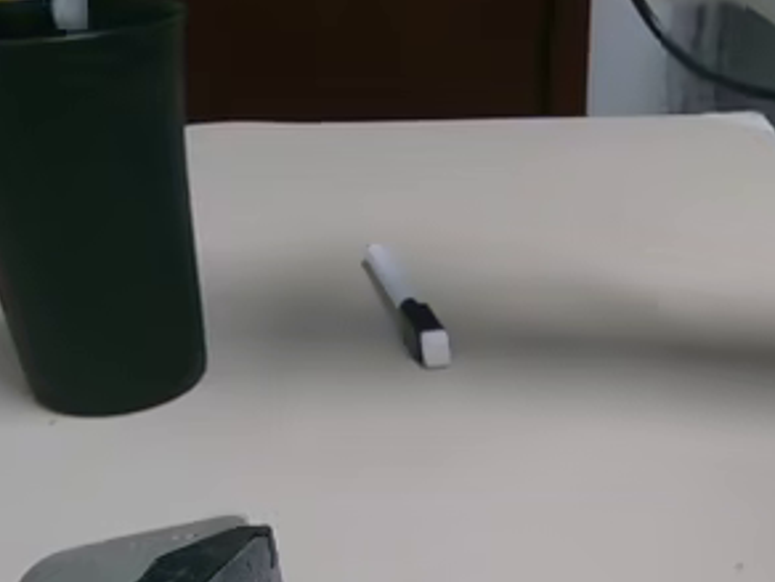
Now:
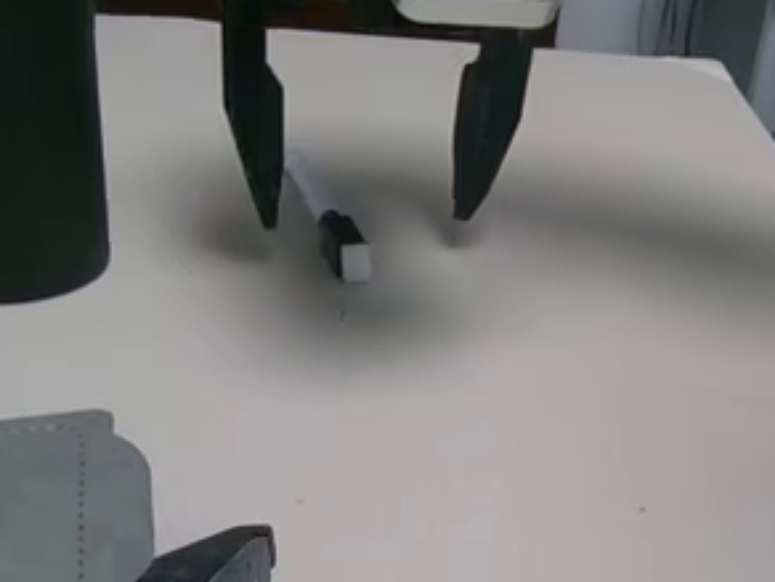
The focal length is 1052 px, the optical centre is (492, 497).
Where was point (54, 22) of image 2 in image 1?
[150, 160]
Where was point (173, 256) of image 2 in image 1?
[267, 356]
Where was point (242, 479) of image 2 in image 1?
[355, 562]
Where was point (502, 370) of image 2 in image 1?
[584, 438]
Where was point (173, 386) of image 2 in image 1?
[280, 479]
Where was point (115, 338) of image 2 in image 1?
[220, 438]
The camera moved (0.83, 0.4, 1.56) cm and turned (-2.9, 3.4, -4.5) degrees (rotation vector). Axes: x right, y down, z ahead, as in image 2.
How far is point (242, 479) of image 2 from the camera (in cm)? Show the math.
Same point in image 1: (355, 562)
Lens distortion: small
Without the rotation = (355, 562) rotated by (2.9, -3.4, 4.5) degrees = (289, 496)
Disparity in x = 289 − 242 = 47 px
Pixels from centre = 289 − 492 = -203 px
Depth = (focal length × move right − pixels from centre × move ahead) / disparity = (1052 × 0.83 − (-203) × 1.56) / 47 = (873.16 − (-316.68)) / 47 = 1189.84 / 47 = 25.3 cm
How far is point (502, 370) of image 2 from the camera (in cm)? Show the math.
Same point in image 1: (584, 438)
Lens distortion: small
Without the rotation = (584, 438) rotated by (2.9, -3.4, 4.5) degrees = (528, 390)
Disparity in x = 528 − 502 = 26 px
Pixels from centre = 528 − 492 = 36 px
Depth = (focal length × move right − pixels from centre × move ahead) / disparity = (1052 × 0.83 − 36 × 1.56) / 26 = (873.16 − 56.16) / 26 = 817 / 26 = 31.4 cm
